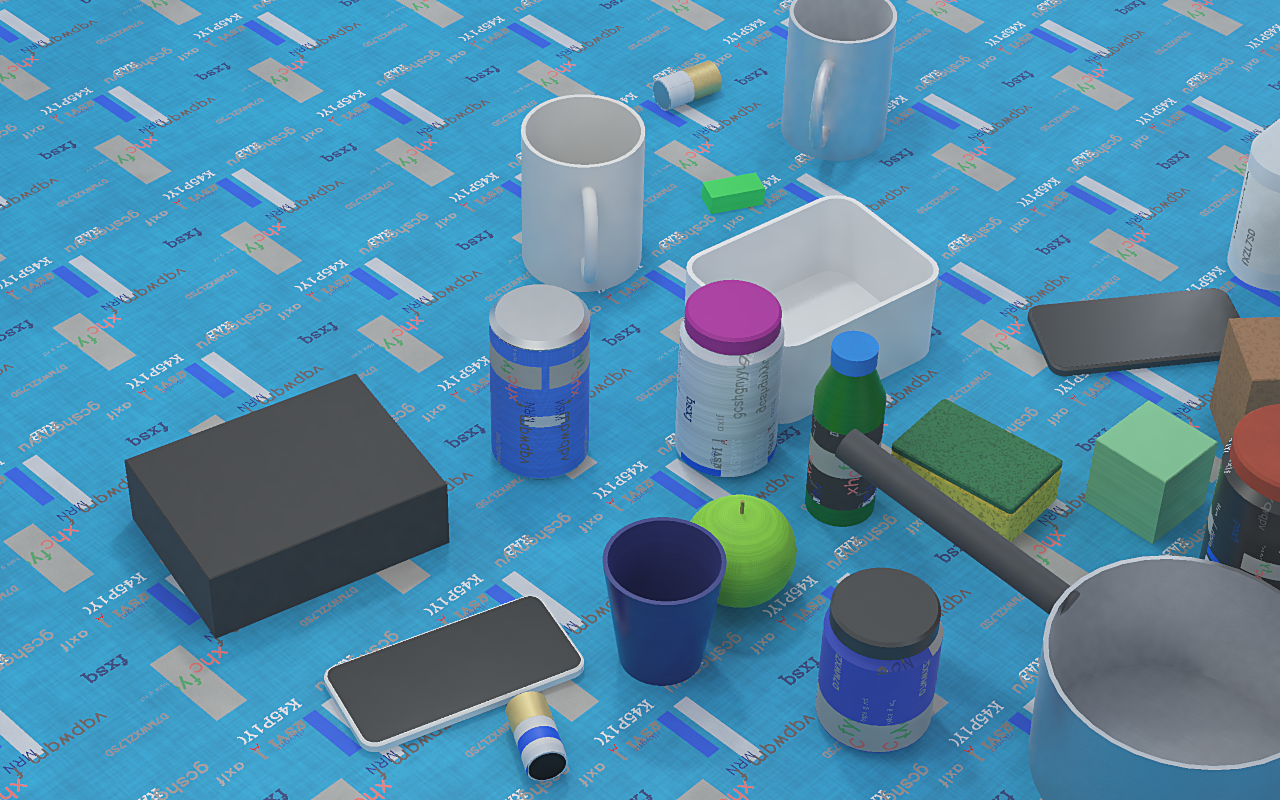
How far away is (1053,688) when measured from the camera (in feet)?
5.05

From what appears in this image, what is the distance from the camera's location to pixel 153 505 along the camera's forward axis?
1698 mm

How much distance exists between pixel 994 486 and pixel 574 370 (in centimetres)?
28.5

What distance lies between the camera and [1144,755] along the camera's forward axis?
1499 mm

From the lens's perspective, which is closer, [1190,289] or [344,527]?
[344,527]

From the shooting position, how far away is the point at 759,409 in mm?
1760

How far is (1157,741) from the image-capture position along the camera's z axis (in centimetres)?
162.8

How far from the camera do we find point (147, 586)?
171.2 centimetres

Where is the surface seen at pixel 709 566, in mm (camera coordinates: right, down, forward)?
(43, 103, 1647)

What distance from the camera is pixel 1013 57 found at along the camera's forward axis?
2185 mm

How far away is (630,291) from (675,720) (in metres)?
0.42

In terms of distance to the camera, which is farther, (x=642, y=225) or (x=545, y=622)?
(x=642, y=225)

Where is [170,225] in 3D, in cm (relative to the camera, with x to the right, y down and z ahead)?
(-35.1, -13.0, 199.3)

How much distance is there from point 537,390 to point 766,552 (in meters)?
0.19

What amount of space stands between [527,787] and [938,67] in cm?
82.6

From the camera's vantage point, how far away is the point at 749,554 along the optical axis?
166.5 centimetres

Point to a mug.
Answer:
(582, 202)

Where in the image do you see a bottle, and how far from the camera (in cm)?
(836,417), 170.6 cm

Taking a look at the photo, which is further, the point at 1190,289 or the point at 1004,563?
the point at 1190,289
